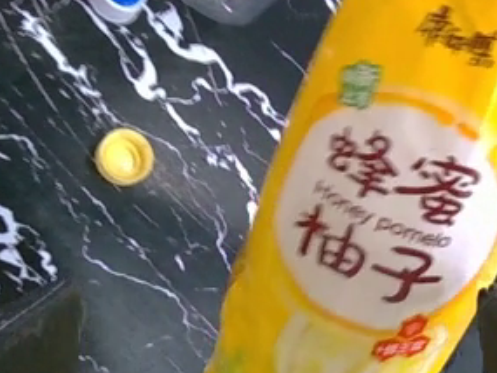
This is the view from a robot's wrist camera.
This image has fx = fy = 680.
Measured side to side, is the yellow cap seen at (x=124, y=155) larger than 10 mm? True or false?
true

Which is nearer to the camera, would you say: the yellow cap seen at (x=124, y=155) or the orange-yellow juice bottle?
the orange-yellow juice bottle

